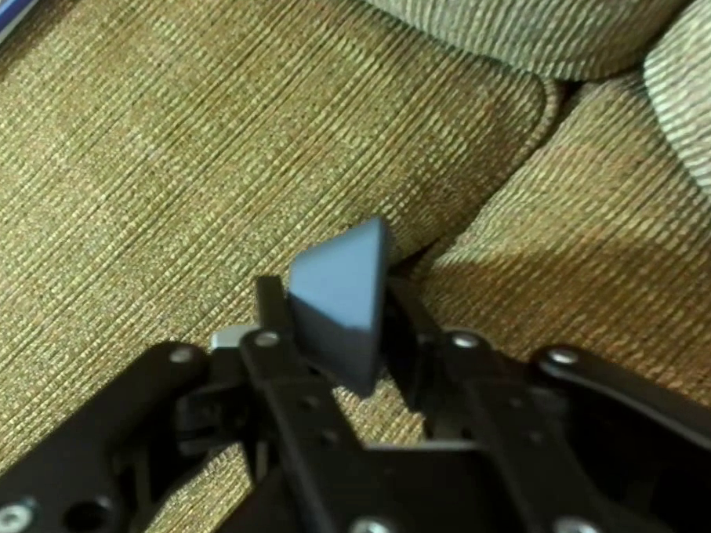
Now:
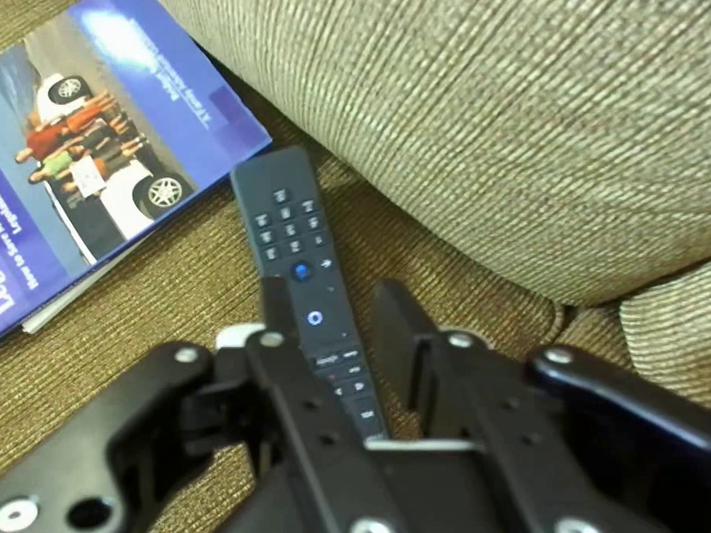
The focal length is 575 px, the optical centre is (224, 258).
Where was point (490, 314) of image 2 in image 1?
[456, 105]
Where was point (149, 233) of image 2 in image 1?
out of view
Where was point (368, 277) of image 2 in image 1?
[279, 73]
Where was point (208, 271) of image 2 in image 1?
[56, 100]
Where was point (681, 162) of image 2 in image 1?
out of view
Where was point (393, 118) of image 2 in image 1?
out of view
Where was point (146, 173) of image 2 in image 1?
out of view
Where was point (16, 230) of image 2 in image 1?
out of view
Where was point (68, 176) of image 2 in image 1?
out of view
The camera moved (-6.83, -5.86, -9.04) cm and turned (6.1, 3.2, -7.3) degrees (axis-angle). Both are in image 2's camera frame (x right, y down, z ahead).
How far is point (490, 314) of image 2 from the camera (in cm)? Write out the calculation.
In image 1: (456, 105)
Lens distortion: small
Without the rotation = (456, 105) rotated by (-6.1, -3.2, 7.3) degrees = (428, 199)
Disparity in y = 199 - 314 = -115 px
Pixels from centre = 199 - 258 = -59 px
Depth = (focal length · move down - pixels from centre · move ahead) / disparity = (575 · (-5.86) - (-59) · (-9.04)) / (-115) = (-3369.5 - 533.36) / (-115) = -3902.86 / (-115) = 33.9 cm
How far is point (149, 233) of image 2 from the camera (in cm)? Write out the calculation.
In image 1: out of view, so can't triangulate
Estimated depth ≈ 34.1 cm
